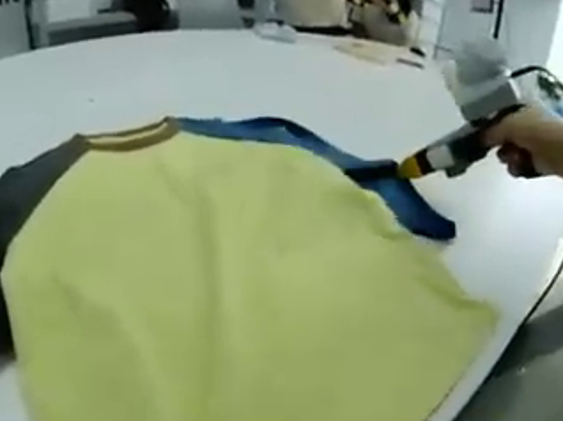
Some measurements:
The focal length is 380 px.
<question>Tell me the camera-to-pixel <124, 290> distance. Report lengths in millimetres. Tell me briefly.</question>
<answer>Looks like 229 millimetres.</answer>
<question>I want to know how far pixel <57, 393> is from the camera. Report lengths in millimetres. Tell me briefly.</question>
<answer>Around 160 millimetres.</answer>
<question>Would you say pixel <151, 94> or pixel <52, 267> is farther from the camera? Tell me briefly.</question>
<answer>I think pixel <151, 94>.</answer>
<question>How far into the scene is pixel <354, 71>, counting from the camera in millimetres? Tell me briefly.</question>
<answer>959 millimetres, roughly.</answer>
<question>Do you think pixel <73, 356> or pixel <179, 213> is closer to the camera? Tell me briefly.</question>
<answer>That's pixel <73, 356>.</answer>
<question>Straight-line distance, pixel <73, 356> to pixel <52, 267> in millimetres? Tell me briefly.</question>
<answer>About 77 millimetres, straight-line.</answer>
